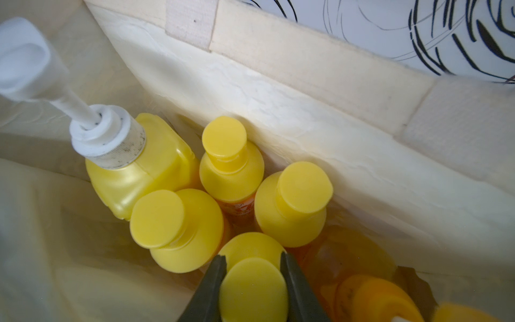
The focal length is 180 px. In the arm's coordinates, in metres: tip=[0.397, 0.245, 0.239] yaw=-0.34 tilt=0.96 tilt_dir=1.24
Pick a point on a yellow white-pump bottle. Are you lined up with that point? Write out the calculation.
Yellow white-pump bottle: pixel (144, 166)
Spot straight below the gripper: (253, 263)
Error right in the picture ≈ -0.075 m
Error up in the picture ≈ 0.054 m
Picture right, in the arm's axes = (cos(yaw), sin(yaw)) = (cos(-0.34), sin(-0.34)) = (0.943, -0.333)
Picture up, in the arm's axes = (-sin(yaw), cos(yaw)) = (0.333, 0.943)
Move = error right * picture right + error up * picture up = -0.075 * (0.943, -0.333) + 0.054 * (0.333, 0.943) = (-0.053, 0.076) m
Target = tip + move = (0.397, 0.245) + (-0.053, 0.076) = (0.344, 0.321) m
Distance to move = sqrt((-0.053)^2 + 0.076^2) = 0.093 m
Lined up (within 0.02 m)? 0.093 >= 0.02, so no
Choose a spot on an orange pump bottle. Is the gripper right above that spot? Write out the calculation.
Orange pump bottle: pixel (370, 295)
Spot straight below the gripper: (253, 263)
Error right in the picture ≈ 0.057 m
Error up in the picture ≈ -0.012 m
Picture right, in the arm's axes = (cos(yaw), sin(yaw)) = (cos(-0.34), sin(-0.34)) = (0.943, -0.333)
Picture up, in the arm's axes = (-sin(yaw), cos(yaw)) = (0.333, 0.943)
Move = error right * picture right + error up * picture up = 0.057 * (0.943, -0.333) + (-0.012) * (0.333, 0.943) = (0.050, -0.030) m
Target = tip + move = (0.397, 0.245) + (0.050, -0.030) = (0.447, 0.215) m
Distance to move = sqrt(0.050^2 + (-0.030)^2) = 0.058 m
Lined up (within 0.02 m)? 0.058 >= 0.02, so no
